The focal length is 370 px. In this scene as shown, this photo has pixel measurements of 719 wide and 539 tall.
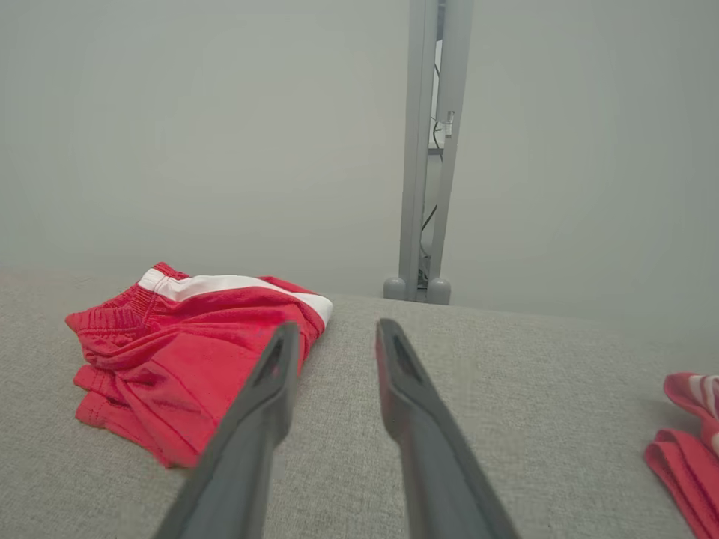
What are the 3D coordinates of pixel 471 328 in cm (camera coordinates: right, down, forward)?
(9.4, 5.0, 31.9)

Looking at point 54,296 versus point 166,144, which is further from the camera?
point 166,144

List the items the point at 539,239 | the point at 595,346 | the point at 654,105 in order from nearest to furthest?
the point at 595,346
the point at 654,105
the point at 539,239

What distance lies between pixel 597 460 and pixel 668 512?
3.5cm

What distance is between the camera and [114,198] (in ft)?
2.198

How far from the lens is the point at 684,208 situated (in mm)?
521

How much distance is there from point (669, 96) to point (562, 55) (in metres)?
0.137

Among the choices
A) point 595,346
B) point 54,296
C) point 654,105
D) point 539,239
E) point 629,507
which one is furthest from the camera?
point 539,239

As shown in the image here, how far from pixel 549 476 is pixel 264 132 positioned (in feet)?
1.830

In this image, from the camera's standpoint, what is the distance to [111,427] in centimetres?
20.0

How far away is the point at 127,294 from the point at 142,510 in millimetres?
175

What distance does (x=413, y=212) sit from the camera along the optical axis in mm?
604

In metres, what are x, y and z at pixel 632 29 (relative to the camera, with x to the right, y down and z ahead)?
(0.312, -0.274, 0.453)

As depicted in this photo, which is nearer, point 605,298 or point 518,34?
point 518,34

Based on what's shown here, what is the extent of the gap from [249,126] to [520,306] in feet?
1.724

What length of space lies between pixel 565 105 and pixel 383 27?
0.254 meters

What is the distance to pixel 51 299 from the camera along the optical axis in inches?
14.41

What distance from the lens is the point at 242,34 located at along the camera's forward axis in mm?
525

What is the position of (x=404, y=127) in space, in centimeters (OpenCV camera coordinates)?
(6.2, -20.0, 54.9)

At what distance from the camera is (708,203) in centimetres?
51.1

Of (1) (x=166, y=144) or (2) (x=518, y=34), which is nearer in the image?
(2) (x=518, y=34)

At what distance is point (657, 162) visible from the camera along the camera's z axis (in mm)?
505

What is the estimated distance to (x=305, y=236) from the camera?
25.32 inches
